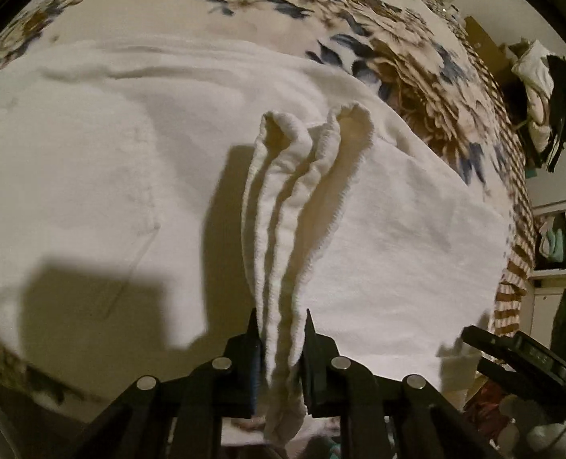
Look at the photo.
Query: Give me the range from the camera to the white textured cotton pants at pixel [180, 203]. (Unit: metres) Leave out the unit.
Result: 0.133
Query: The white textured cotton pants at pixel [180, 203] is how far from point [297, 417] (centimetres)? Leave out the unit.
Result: 12.7
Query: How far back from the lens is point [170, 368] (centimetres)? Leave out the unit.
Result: 12.3
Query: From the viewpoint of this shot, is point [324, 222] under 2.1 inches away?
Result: Nope
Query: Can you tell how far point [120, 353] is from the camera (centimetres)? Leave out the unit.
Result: 11.5
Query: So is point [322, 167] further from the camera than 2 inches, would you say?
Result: Yep
